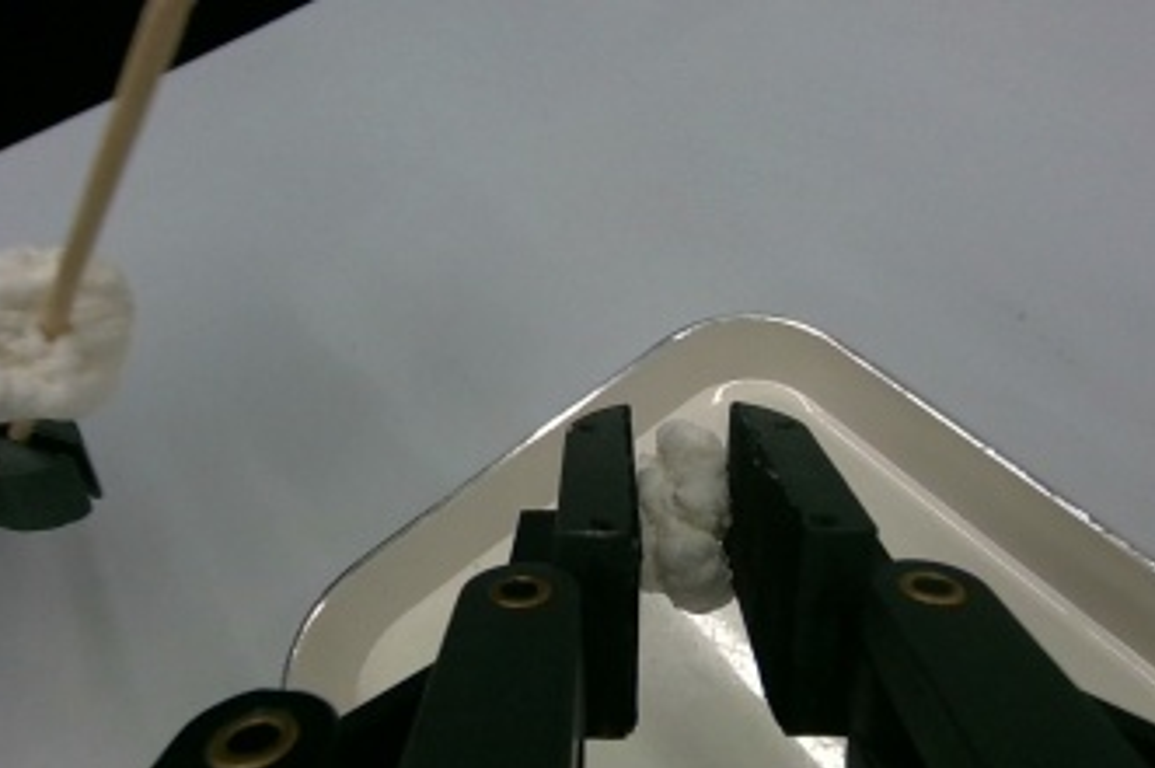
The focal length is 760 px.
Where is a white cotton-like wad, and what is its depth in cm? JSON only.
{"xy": [15, 375], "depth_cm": 11.4}
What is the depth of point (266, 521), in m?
0.21
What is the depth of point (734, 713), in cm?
15.3
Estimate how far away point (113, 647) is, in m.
0.19
